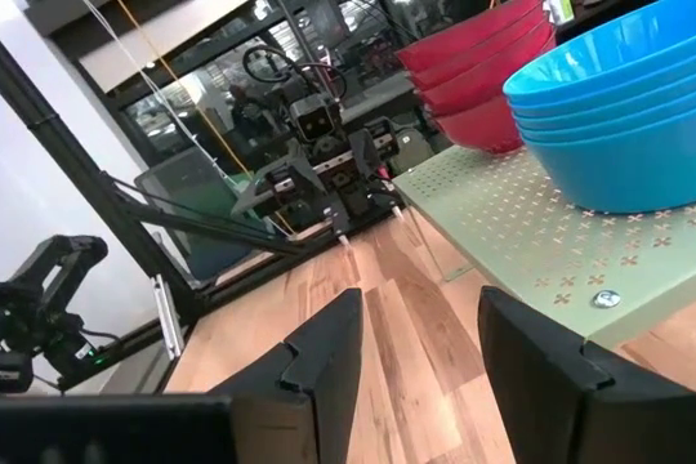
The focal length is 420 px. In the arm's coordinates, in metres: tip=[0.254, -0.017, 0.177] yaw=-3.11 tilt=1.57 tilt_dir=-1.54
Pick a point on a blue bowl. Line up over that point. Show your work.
Blue bowl: at (659, 166)
Spot straight below the gripper: below the picture
Offset right in the picture ≈ 0.098 m
Offset up in the picture ≈ 0.071 m
Picture right, in the arm's axes = (cos(yaw), sin(yaw)) = (cos(-3.11), sin(-3.11)) = (-1.000, -0.032)
Picture up, in the arm's axes = (-sin(yaw), cos(yaw)) = (0.032, -1.000)
Move = offset right · picture right + offset up · picture up = 0.098 · (-1.000, -0.032) + 0.071 · (0.032, -1.000) = (-0.096, -0.074) m
New position = tip + move = (0.254, -0.017) + (-0.096, -0.074) = (0.158, -0.091) m
Length of the move = √((-0.096)² + (-0.074)²) = 0.121 m
Lined up before moving (within 0.02 m)? 0.121 ≥ 0.02, so no
